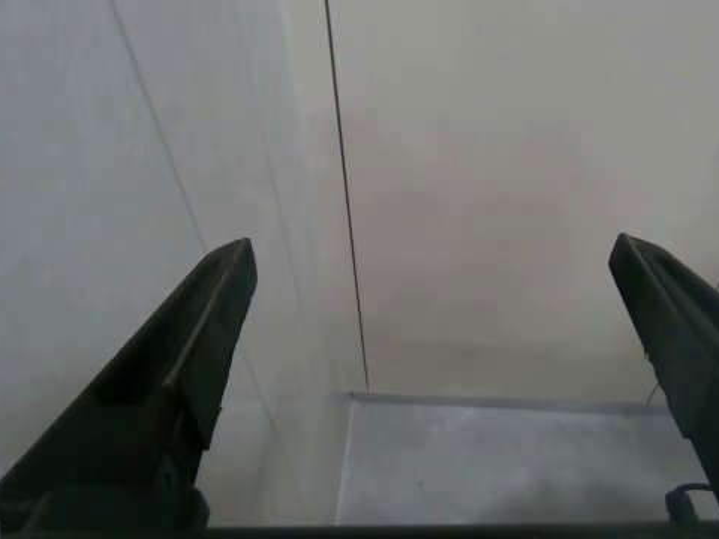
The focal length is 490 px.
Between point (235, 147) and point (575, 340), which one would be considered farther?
point (575, 340)

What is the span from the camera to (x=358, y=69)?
0.336 m

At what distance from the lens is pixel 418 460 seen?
727mm

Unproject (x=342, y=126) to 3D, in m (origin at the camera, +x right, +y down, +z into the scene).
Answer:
(-0.012, -0.106, 0.366)

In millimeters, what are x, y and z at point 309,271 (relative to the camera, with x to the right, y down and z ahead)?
(-43, 2, 438)

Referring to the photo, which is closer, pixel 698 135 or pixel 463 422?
pixel 698 135

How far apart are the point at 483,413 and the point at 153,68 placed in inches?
27.53

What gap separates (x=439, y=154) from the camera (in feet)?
1.235

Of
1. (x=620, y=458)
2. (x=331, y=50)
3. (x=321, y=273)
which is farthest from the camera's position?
(x=620, y=458)

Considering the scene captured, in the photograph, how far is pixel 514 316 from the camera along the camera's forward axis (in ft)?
1.670

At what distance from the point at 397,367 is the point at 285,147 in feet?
1.066

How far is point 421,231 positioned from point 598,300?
20.7 centimetres

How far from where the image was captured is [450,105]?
34.9cm

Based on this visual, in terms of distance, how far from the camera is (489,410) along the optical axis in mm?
772

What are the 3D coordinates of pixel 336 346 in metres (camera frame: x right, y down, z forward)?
(-0.025, 0.087, 0.560)

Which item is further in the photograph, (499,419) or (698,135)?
(499,419)

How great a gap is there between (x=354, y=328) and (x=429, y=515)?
33.3 centimetres

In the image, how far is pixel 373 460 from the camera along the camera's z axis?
0.733 m

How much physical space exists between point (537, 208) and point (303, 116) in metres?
0.205

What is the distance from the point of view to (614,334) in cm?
52.1

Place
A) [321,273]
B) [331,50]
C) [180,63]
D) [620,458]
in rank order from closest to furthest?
[180,63]
[331,50]
[321,273]
[620,458]

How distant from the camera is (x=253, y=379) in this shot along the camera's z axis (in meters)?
0.347

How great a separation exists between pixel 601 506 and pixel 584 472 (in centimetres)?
5.1
